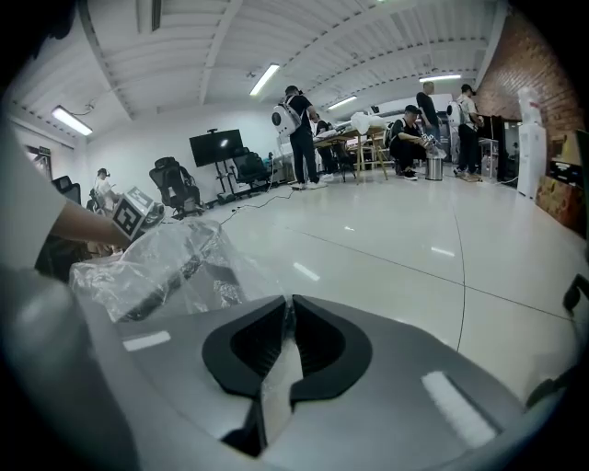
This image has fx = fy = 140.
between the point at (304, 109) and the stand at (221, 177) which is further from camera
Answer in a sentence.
Between the point at (304, 109) and the stand at (221, 177), the object deeper in the scene is the stand at (221, 177).
